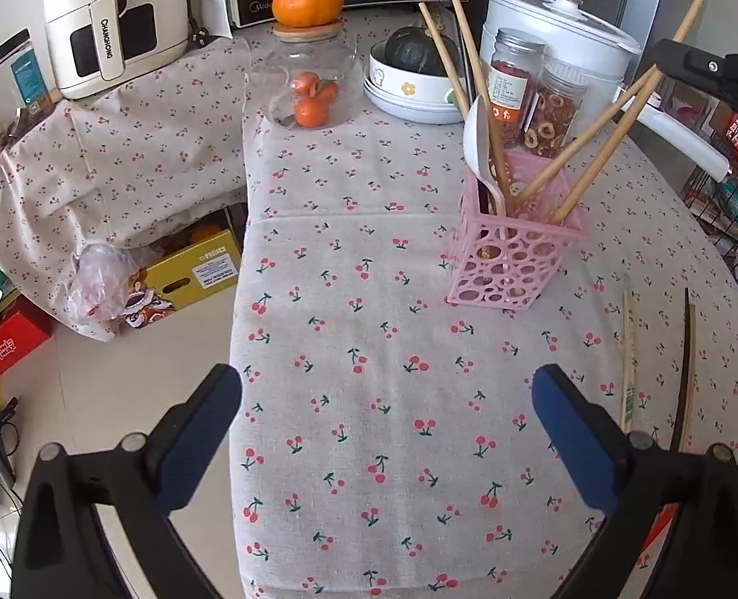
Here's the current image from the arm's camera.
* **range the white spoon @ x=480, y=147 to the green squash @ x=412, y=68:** 25cm
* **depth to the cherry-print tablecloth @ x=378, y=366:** 24cm
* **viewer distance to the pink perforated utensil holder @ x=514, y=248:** 20cm
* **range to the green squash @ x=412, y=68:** 35cm
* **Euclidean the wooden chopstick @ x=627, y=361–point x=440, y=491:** 19cm
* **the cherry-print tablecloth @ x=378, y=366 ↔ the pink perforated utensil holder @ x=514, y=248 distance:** 12cm
